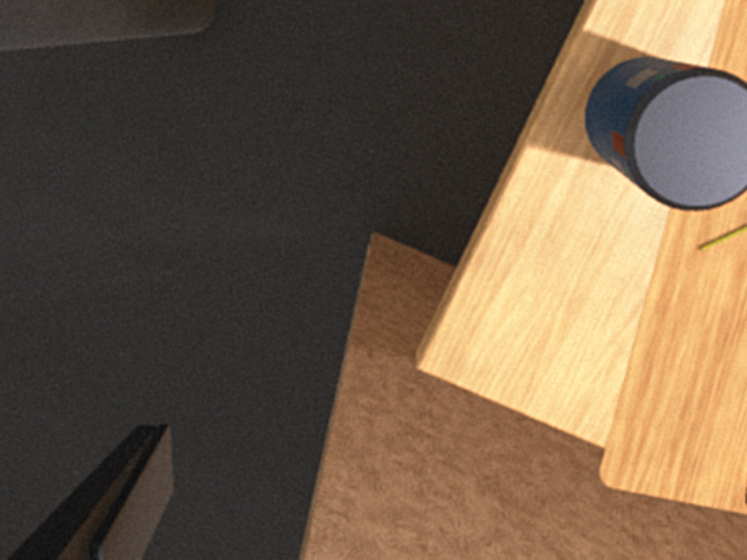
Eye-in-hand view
The axial distance from the jaws to the can is 27 centimetres.
As shown by the wrist cam, the gripper reaches the can in aim by moving up.
The horizontal and vertical correction to target the surface at <623, 131> is 10 centimetres to the right and 2 centimetres up.
To line up with the can, the gripper must shift right.
To bring the tool in line with the surface at <567, 334>, nudge it right.
Relative to the jaws and in their own frame, the surface at <712, 143> is 14 centimetres to the right, 1 centimetre up and 27 centimetres forward.
